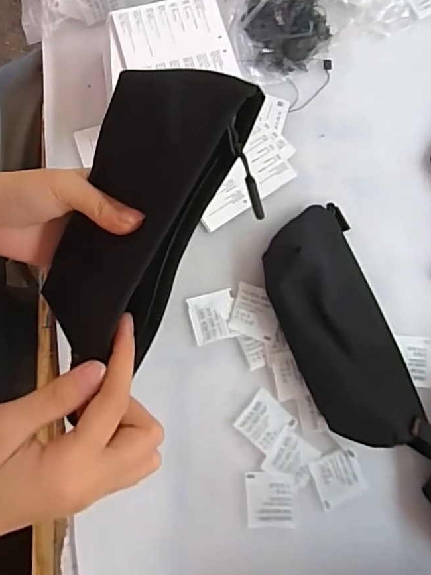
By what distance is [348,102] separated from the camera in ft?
1.597

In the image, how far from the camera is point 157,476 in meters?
0.453

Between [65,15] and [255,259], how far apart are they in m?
0.293

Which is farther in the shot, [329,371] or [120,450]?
[329,371]

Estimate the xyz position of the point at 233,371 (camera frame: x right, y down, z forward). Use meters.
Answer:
(0.010, 0.064, 0.459)

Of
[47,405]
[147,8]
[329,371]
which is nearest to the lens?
[47,405]

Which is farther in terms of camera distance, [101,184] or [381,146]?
[381,146]

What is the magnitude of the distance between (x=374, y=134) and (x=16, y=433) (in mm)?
415

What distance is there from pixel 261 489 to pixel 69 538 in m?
0.160

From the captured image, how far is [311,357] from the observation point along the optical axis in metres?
0.442

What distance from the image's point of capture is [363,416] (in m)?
0.452

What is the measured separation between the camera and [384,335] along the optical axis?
47.9 cm

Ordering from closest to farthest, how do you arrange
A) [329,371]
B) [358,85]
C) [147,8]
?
[147,8] < [329,371] < [358,85]

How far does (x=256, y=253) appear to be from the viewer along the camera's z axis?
462 mm

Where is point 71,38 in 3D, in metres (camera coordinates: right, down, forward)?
(-0.136, -0.240, 0.411)

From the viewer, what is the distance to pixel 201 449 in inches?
18.03

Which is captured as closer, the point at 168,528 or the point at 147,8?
the point at 147,8

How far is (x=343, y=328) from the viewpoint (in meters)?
0.444

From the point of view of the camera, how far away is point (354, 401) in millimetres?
448

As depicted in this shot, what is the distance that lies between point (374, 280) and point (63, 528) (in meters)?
0.338

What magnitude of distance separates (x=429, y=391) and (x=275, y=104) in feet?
0.931

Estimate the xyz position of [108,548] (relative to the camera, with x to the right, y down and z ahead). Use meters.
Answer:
(-0.092, 0.200, 0.446)
